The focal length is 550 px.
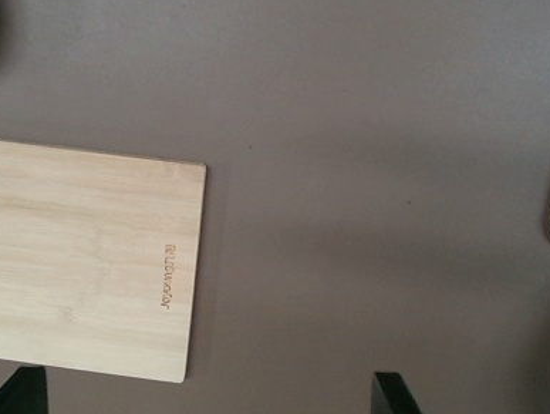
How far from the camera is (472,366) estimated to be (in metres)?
0.605

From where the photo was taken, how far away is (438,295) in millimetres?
584

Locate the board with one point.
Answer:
(56, 258)

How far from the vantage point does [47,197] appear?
21.10 inches

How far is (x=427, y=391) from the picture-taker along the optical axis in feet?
2.009

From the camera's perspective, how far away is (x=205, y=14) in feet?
1.673

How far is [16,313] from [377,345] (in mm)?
384

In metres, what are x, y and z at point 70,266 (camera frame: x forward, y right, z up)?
(0.556, -0.210, -0.061)

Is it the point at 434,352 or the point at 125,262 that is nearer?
the point at 125,262

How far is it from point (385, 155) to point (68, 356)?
39.2cm

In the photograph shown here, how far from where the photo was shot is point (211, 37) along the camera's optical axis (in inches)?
20.29

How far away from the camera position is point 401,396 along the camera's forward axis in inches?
5.38

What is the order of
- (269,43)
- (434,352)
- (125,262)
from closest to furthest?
(269,43) < (125,262) < (434,352)

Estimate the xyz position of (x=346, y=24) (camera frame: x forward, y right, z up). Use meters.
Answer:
(0.515, 0.066, 0.170)

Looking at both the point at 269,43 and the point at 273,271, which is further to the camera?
the point at 273,271

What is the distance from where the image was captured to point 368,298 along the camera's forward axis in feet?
1.917

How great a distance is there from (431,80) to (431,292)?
216mm

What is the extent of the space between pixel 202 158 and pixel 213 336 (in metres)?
0.193
